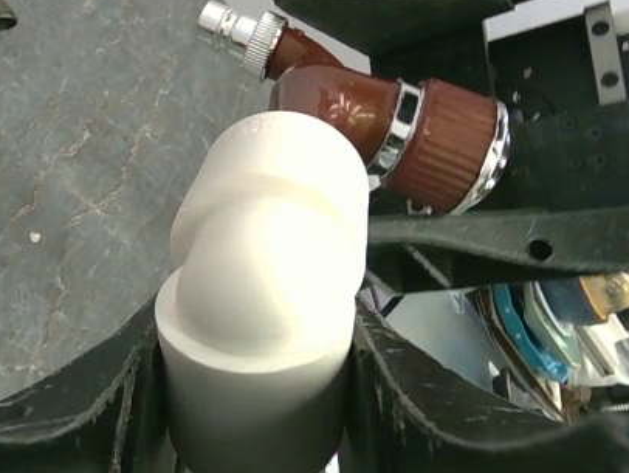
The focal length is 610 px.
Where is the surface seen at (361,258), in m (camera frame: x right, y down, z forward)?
(0.009, 0.004, 0.117)

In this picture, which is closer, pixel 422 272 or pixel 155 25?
pixel 422 272

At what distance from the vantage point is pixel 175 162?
486 mm

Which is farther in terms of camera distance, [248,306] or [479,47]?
[479,47]

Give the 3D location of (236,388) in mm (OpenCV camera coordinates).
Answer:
(-13, 24, 96)

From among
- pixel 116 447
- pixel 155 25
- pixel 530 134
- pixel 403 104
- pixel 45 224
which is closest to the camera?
pixel 116 447

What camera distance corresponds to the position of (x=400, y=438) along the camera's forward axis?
68 mm

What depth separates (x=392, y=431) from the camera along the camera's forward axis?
76mm

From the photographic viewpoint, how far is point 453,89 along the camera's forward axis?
7.33 inches

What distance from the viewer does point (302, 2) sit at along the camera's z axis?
0.661 ft

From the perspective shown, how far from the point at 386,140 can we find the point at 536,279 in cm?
8.8

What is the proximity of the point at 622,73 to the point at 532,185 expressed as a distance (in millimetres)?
51

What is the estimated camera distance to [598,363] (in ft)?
4.629

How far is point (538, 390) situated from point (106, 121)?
71.6 centimetres

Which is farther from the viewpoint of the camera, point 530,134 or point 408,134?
point 530,134

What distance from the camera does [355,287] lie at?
112 mm

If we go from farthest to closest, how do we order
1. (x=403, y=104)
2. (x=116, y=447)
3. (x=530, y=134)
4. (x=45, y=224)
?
(x=45, y=224) > (x=530, y=134) > (x=403, y=104) > (x=116, y=447)

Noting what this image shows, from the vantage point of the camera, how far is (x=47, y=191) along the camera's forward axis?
363 mm

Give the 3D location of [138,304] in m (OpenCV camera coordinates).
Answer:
(-0.114, 0.044, 0.385)

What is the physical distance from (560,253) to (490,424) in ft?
0.494

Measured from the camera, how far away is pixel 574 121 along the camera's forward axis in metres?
0.223

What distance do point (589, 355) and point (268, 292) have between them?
1471 millimetres
